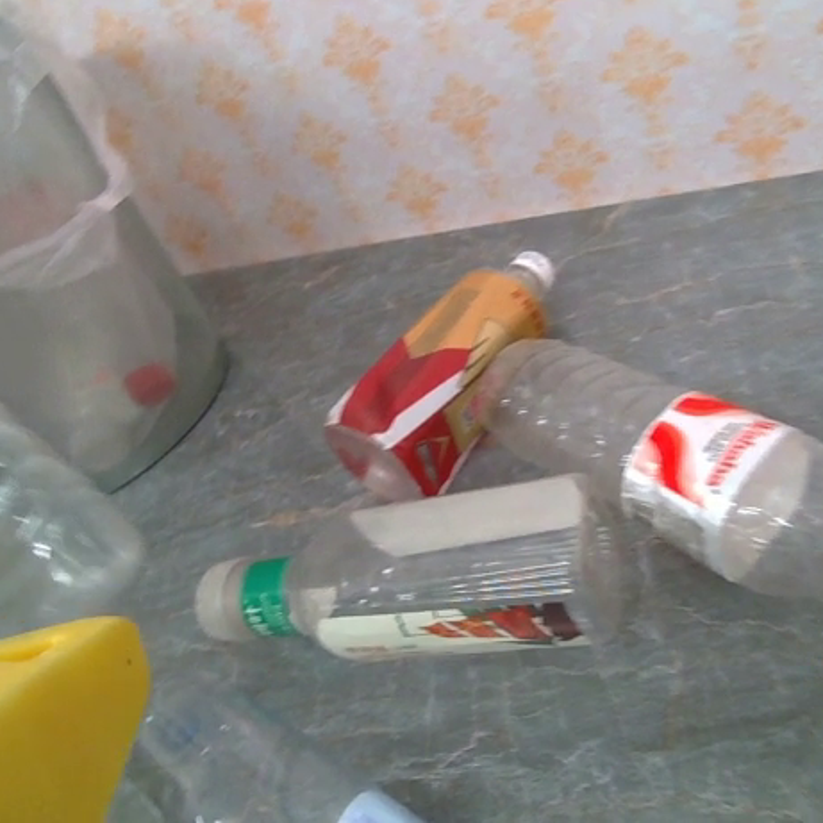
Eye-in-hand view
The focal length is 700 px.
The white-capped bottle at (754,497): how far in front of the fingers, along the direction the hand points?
~14.9cm.

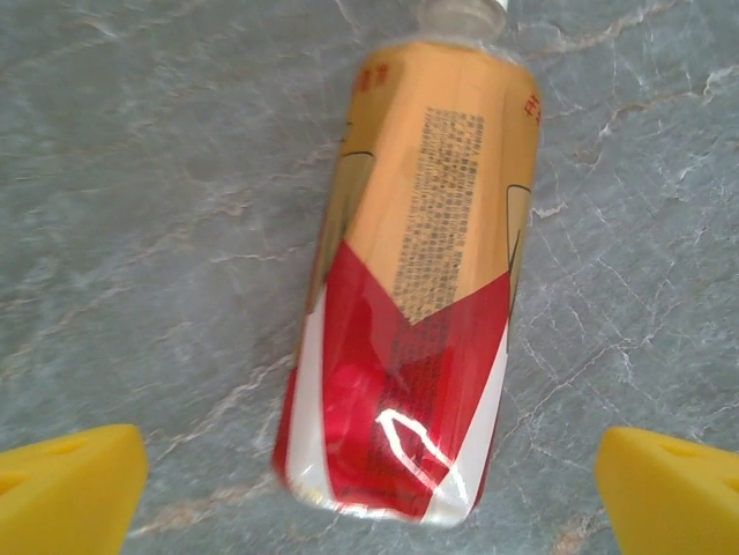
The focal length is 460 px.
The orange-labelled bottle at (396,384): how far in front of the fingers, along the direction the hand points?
~3.2cm.

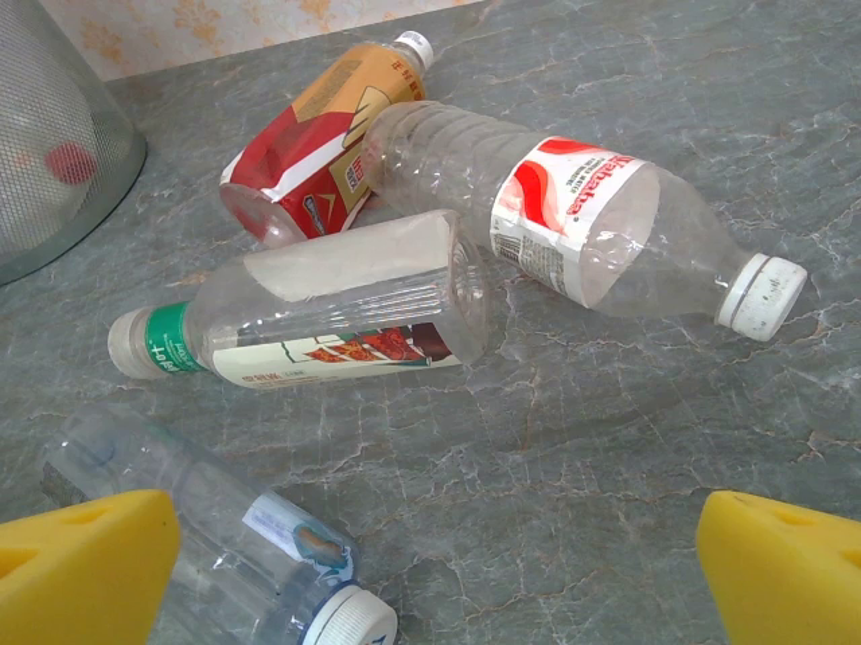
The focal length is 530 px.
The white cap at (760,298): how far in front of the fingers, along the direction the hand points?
~10.6cm.

